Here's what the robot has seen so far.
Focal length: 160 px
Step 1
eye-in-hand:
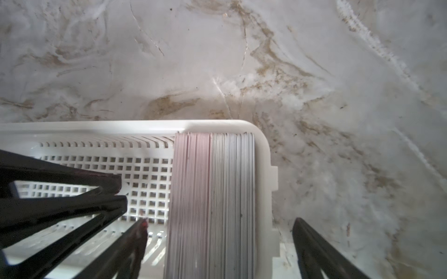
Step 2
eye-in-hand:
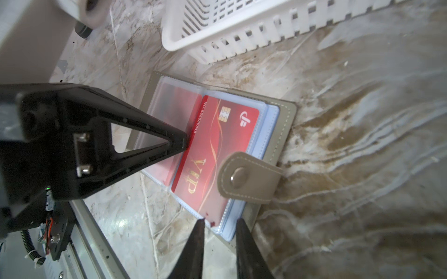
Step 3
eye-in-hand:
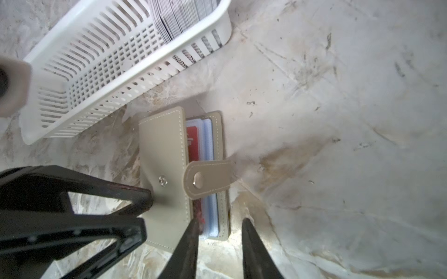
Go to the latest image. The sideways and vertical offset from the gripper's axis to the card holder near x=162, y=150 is 4.8 cm to the left and 2.4 cm up.
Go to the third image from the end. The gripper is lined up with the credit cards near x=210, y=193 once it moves 0.6 cm to the left and 2.4 cm up.
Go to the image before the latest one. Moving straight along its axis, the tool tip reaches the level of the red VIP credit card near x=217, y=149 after 4.4 cm.
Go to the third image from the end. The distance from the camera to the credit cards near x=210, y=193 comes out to 8.7 cm.
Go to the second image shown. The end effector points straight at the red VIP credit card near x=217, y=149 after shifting 0.3 cm to the left and 2.5 cm up.
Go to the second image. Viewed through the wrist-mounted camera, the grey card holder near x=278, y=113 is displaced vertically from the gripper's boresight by 5.3 cm up.
